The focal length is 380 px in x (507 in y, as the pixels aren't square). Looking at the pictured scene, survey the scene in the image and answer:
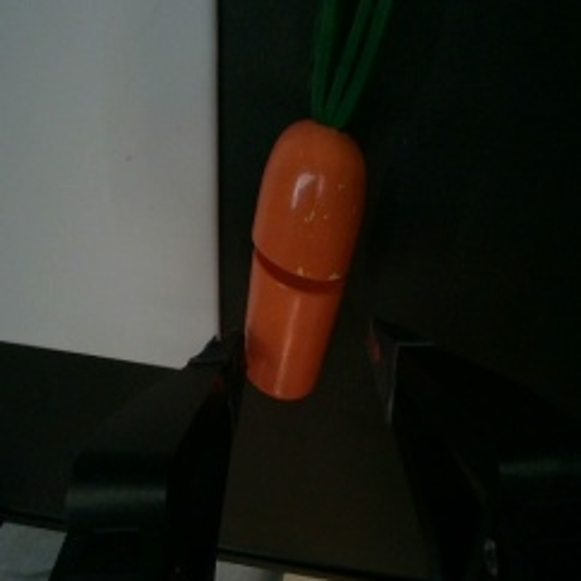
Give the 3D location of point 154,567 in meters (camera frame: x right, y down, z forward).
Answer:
(-0.025, 0.038, 0.067)

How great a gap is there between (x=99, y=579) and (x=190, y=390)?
0.037 meters

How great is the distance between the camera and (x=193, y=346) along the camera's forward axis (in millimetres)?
168

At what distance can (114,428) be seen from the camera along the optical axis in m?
0.081

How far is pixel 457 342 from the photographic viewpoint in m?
0.160

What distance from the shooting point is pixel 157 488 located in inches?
2.79

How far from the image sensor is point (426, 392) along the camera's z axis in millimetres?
101

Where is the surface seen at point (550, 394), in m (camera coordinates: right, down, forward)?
(0.114, 0.034, 0.163)

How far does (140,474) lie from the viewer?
0.235 feet

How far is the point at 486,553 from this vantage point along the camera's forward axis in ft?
0.252

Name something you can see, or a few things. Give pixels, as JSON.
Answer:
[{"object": "carrot", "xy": [308, 219]}]

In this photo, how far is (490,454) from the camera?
73 mm
